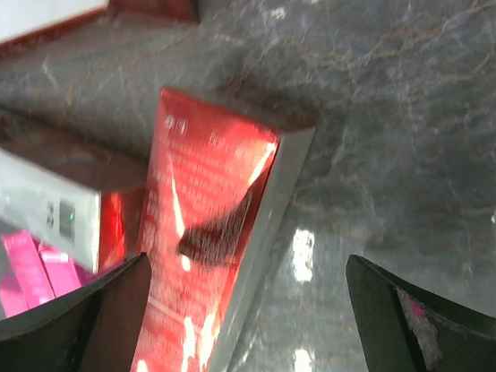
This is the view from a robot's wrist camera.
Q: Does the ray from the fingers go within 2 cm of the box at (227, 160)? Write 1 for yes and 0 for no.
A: 0
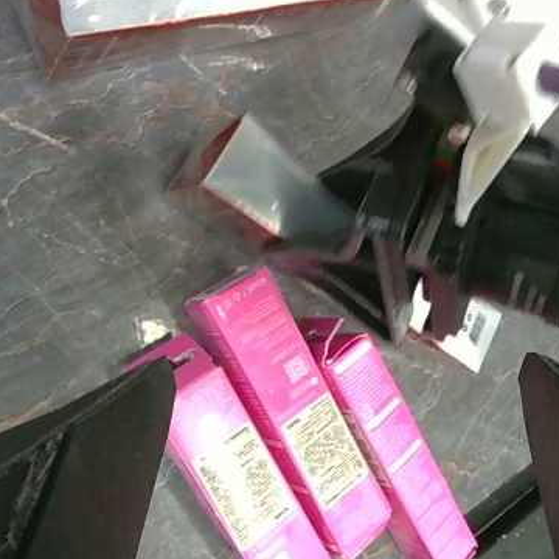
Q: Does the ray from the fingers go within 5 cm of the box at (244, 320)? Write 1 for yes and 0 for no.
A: 0
